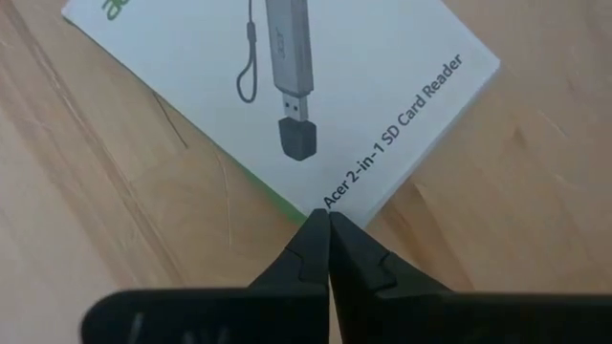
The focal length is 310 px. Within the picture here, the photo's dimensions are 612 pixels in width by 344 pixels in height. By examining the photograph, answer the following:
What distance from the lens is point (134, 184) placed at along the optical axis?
11.8cm

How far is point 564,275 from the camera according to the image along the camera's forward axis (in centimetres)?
12.5

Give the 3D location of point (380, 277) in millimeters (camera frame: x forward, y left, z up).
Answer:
(60, -14, -21)

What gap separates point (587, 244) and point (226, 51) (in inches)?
6.20

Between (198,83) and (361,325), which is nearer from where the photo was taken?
(361,325)

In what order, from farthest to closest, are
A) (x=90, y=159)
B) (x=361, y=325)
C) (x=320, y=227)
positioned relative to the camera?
(x=90, y=159)
(x=320, y=227)
(x=361, y=325)

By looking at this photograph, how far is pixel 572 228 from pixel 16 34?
225 millimetres

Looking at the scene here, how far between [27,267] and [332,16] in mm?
147

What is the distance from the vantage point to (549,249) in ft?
0.406

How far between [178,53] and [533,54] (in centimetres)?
13.0

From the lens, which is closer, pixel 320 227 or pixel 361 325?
pixel 361 325

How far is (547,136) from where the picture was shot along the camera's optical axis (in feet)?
0.394

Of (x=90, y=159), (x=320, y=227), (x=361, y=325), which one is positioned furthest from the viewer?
(x=90, y=159)

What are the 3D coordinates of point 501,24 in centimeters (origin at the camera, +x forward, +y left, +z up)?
(11.6, -7.4, 5.5)

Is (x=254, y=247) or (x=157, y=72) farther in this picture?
(x=254, y=247)

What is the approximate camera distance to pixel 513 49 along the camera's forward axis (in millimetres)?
117

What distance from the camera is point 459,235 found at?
0.402 ft

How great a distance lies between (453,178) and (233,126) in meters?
0.085

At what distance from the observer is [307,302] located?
0.035 metres

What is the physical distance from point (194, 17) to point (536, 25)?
12.5cm

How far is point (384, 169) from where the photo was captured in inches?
4.09

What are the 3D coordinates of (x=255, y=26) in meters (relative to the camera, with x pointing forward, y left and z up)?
(0.099, 0.016, 0.046)

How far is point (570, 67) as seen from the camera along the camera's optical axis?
118 millimetres
